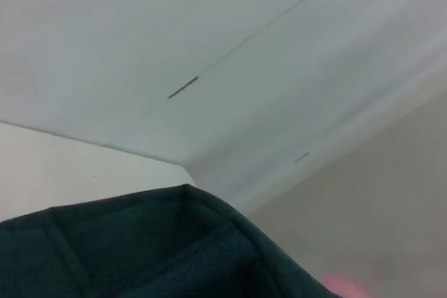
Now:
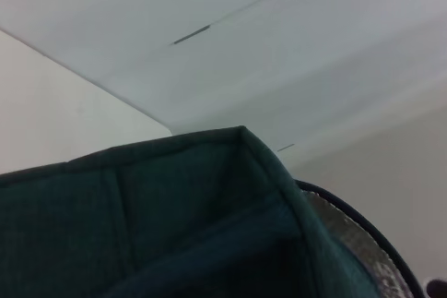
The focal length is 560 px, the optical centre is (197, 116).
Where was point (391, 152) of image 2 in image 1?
[405, 141]
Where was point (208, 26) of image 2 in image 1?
[197, 76]
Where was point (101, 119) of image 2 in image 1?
[115, 177]
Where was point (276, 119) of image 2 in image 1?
[283, 135]
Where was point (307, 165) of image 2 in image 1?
[326, 168]
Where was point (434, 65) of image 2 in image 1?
[424, 57]
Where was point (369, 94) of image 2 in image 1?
[367, 95]
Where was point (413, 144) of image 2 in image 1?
[425, 130]
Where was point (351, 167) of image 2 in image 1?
[369, 162]
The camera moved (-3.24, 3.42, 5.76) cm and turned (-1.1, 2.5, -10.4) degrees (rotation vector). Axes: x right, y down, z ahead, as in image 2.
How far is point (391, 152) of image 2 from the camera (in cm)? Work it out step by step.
In image 1: (405, 141)
Lens distortion: small
Corrected for the turn = (405, 141) rotated by (1.1, -2.5, 10.4) degrees = (371, 164)
Shift in x = 371 - 391 = -20 px
Pixels from centre = 371 - 197 = 174 px
Depth = (focal length × move right - pixels from centre × move ahead) / shift = (560 × (-3.24) - 174 × 5.76) / (-20) = (-1814.4 - 1002.24) / (-20) = -2816.64 / (-20) = 140.8 cm
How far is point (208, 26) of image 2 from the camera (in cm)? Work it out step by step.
In image 1: (197, 76)
Lens distortion: small
Corrected for the turn = (197, 76) rotated by (1.1, -2.5, 10.4) degrees = (181, 64)
Shift in y = 64 - 26 = 38 px
Pixels from centre = 64 - 116 = -52 px
Depth = (focal length × move down - pixels from centre × move ahead) / shift = (560 × 3.42 - (-52) × 5.76) / 38 = (1915.2 - (-299.52)) / 38 = 2214.72 / 38 = 58.3 cm
